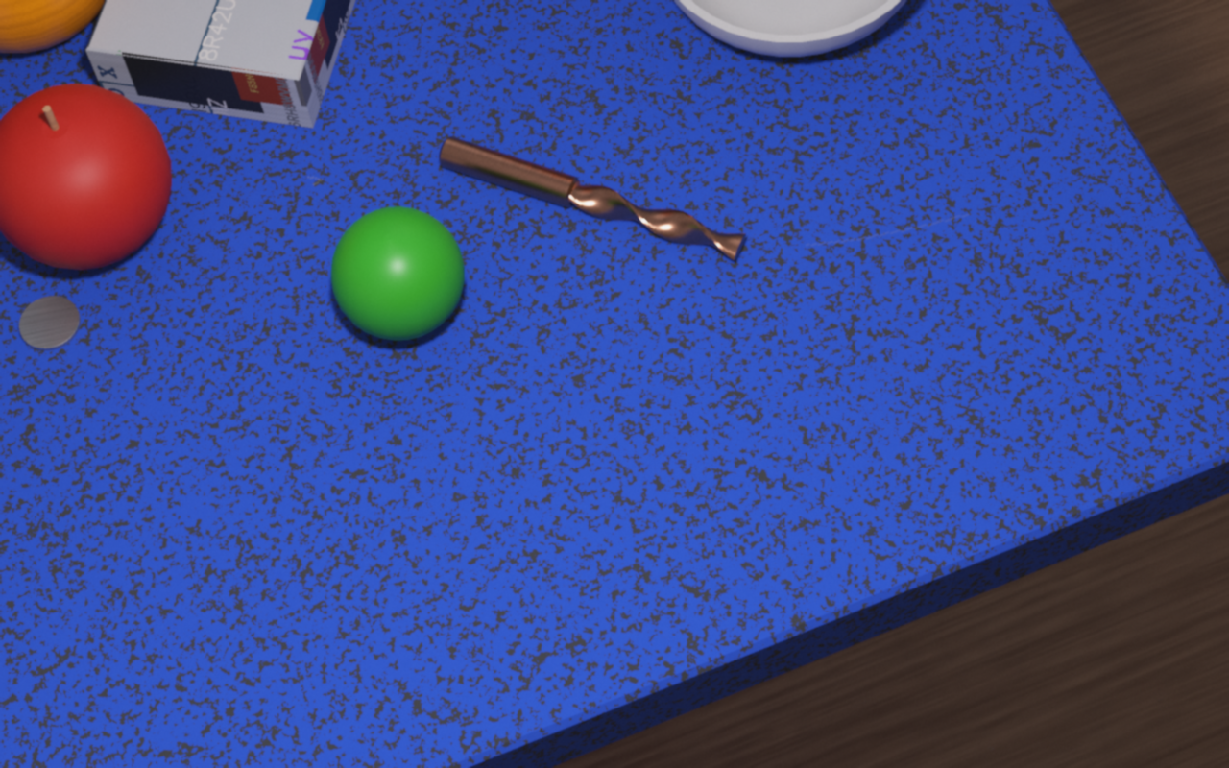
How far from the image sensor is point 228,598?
756mm

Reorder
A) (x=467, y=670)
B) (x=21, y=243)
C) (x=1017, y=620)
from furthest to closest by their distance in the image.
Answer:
(x=1017, y=620) > (x=21, y=243) > (x=467, y=670)

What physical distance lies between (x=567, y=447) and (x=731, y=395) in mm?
55

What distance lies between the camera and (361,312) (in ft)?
2.529

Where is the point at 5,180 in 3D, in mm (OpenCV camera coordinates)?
(-194, -65, 779)

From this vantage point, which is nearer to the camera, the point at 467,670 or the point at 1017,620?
the point at 467,670

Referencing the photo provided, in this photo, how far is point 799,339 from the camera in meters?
0.788

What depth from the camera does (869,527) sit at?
0.754 m

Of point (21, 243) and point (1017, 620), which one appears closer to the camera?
point (21, 243)

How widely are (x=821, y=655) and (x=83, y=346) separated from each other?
26.1 cm

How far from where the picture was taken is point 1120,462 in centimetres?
75.9

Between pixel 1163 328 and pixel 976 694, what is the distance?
65.6cm

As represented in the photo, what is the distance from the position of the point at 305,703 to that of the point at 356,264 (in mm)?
137

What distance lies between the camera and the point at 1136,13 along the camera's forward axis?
1634 mm

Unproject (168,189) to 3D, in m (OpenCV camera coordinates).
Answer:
(-0.146, -0.064, 0.802)

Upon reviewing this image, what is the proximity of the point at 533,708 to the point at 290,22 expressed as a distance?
25.4cm

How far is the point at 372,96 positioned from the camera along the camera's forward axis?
846 millimetres

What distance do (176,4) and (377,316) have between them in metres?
0.147

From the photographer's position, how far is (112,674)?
0.746 m

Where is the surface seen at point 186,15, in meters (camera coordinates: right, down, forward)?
(-0.145, -0.125, 0.831)

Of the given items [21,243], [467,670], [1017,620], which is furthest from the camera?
[1017,620]

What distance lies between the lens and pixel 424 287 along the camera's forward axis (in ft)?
2.514

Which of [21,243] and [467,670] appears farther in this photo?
[21,243]
